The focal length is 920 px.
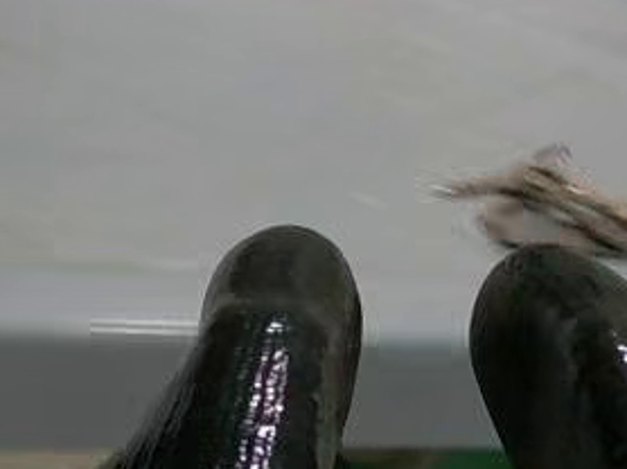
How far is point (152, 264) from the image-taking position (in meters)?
0.287

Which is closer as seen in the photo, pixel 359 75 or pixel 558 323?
pixel 558 323

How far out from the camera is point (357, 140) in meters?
0.410

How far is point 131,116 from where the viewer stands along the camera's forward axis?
38.3 centimetres

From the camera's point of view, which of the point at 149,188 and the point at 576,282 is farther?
the point at 149,188

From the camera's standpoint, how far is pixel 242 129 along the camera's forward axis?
1.296 feet

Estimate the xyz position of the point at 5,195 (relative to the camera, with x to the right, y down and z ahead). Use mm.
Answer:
(-101, -13, 305)

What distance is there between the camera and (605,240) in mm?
352

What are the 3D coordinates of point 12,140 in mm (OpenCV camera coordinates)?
(-110, -35, 340)

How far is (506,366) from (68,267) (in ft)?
0.674

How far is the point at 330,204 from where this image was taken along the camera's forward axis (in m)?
0.348

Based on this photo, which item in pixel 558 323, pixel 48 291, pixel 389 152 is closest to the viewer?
pixel 558 323

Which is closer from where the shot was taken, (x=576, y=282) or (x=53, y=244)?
(x=576, y=282)

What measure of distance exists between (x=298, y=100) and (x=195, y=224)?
0.145 meters

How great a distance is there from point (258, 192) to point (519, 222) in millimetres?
103

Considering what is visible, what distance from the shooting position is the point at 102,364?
9.83 inches

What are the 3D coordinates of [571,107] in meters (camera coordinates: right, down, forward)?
(0.148, -0.073, 0.518)

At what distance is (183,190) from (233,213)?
22mm

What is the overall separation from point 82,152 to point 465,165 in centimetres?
16.6

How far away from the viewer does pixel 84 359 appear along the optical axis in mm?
248

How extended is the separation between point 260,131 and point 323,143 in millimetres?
28

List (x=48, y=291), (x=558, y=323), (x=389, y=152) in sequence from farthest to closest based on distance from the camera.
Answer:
(x=389, y=152), (x=48, y=291), (x=558, y=323)

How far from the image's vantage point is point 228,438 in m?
0.065
